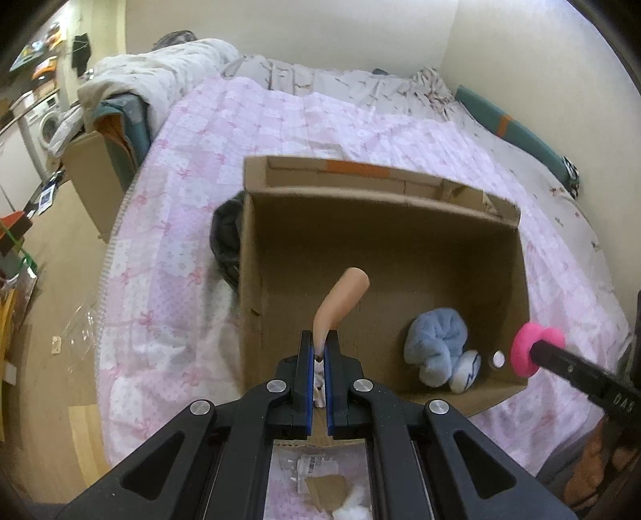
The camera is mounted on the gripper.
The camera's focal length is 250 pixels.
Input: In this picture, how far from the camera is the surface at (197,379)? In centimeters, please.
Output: 21.1 cm
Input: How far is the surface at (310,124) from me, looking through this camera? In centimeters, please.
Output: 55.8 cm
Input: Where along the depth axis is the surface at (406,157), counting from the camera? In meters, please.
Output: 0.534 m
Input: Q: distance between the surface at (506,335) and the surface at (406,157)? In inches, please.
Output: 18.7 in
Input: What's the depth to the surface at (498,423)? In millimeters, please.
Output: 206 mm
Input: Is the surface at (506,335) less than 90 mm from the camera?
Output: No
